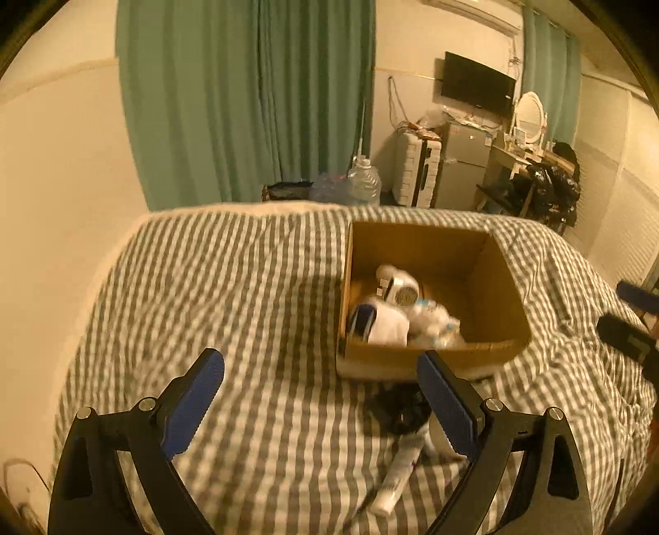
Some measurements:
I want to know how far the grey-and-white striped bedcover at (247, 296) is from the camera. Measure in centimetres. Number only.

36.4

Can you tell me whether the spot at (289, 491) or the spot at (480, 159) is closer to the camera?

spot at (289, 491)

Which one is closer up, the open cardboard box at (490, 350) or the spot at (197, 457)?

spot at (197, 457)

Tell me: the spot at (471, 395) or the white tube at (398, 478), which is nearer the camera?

spot at (471, 395)

